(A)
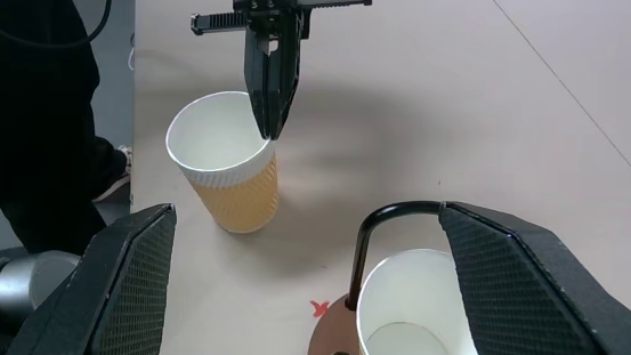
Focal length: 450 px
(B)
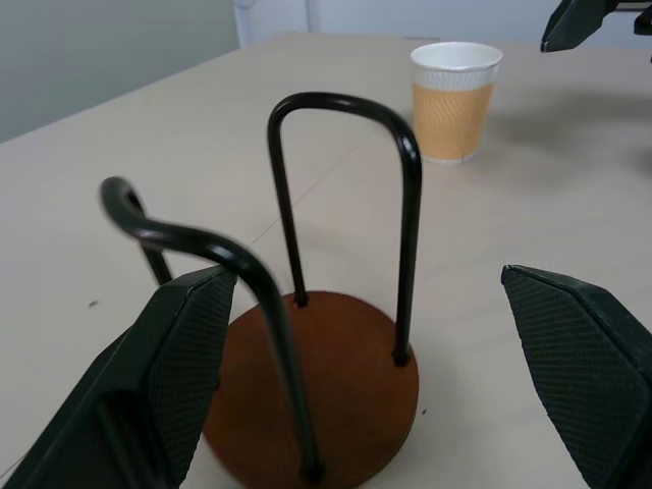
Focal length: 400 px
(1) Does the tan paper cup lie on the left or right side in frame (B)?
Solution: Right
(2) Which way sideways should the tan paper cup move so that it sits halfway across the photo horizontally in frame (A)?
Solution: Right
